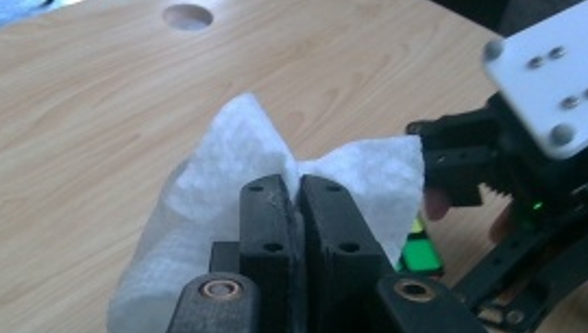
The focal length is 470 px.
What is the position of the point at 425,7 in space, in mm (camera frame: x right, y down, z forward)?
(144, -176, 556)

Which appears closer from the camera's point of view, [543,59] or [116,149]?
[543,59]

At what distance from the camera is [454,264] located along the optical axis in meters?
0.314

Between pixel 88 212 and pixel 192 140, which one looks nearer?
pixel 88 212

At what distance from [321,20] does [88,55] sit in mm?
233

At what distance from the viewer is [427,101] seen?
0.434m

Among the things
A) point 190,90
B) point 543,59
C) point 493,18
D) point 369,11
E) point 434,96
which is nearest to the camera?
point 543,59

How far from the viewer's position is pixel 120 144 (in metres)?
0.333

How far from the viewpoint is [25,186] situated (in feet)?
0.960

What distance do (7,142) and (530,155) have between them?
31.8 centimetres

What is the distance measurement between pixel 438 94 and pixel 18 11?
1380 millimetres

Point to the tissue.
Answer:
(221, 190)

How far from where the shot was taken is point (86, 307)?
24.5 cm

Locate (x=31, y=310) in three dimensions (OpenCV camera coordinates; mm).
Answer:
(-143, 78, 238)

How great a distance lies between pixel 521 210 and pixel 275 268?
17.3cm

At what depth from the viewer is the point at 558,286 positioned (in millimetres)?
195

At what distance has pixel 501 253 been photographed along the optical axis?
207 millimetres

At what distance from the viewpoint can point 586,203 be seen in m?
0.196
